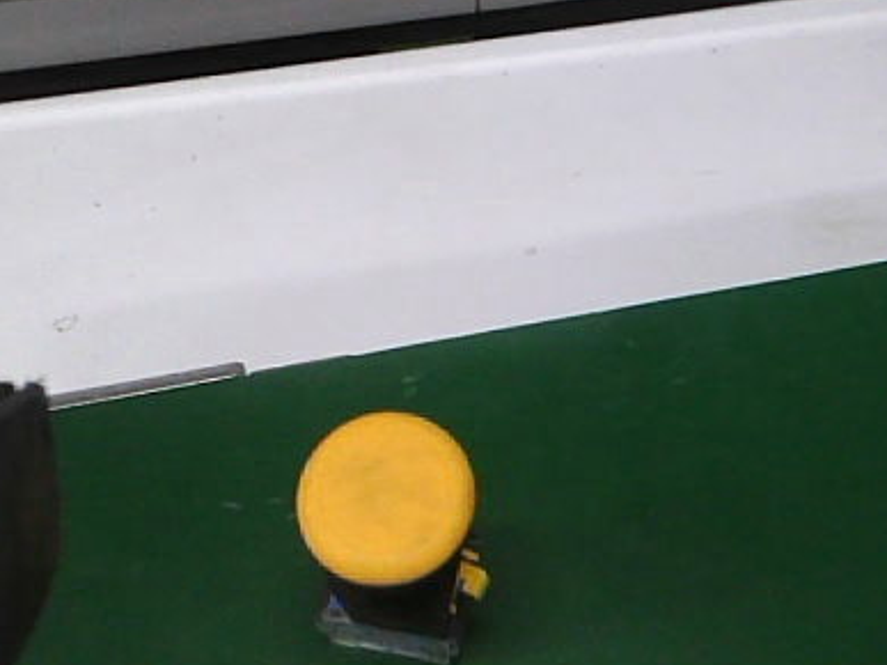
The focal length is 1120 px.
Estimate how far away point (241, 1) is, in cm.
48.3
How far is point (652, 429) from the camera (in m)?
0.326
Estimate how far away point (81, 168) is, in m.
0.473
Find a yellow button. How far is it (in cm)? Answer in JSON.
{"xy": [386, 494], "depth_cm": 23.5}
